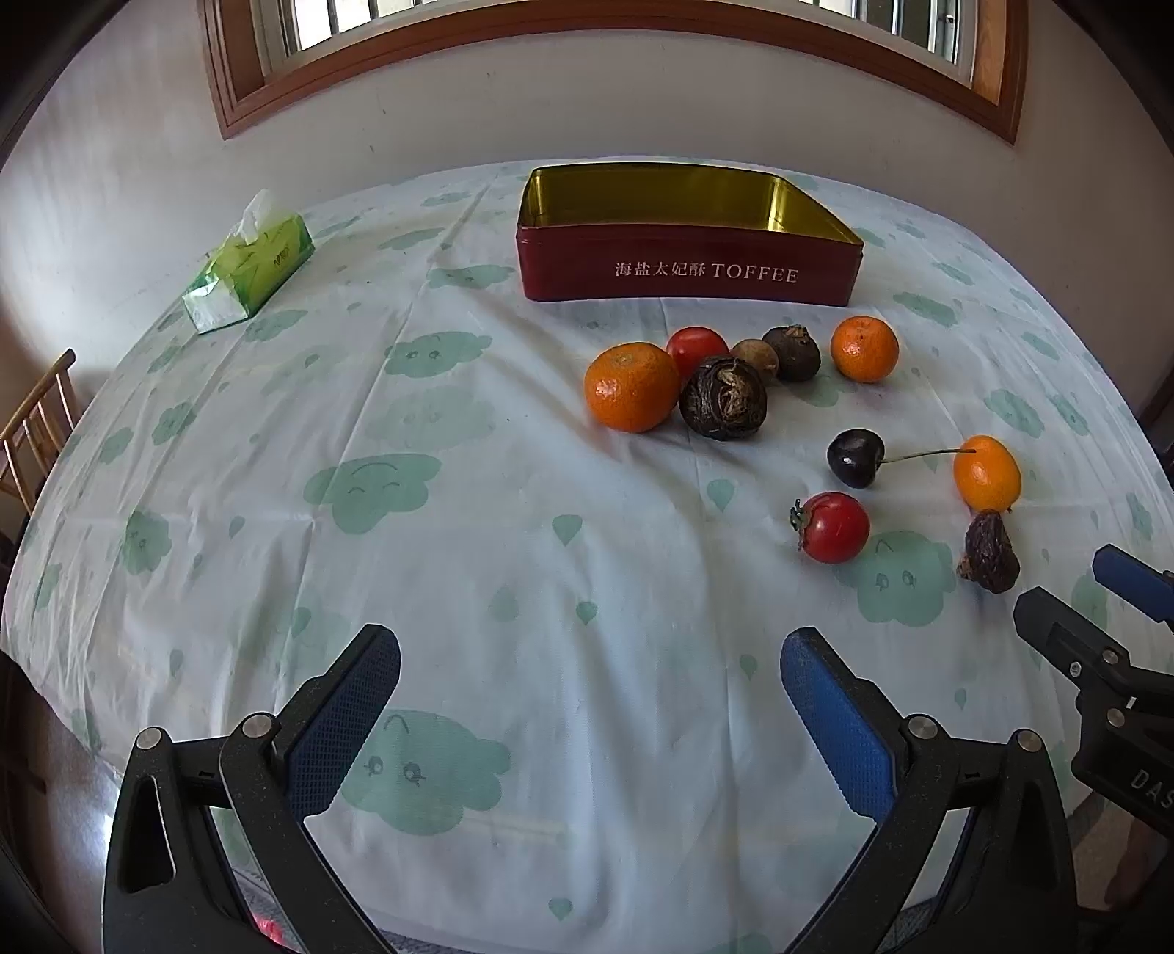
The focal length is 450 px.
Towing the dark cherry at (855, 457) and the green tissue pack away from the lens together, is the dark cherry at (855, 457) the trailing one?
Yes
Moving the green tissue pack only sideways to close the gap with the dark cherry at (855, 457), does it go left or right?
Right
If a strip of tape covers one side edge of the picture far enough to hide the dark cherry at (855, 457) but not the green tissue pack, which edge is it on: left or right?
Right
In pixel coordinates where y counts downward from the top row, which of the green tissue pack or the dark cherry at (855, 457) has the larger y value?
The dark cherry
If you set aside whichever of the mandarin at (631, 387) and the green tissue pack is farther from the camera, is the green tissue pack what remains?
No
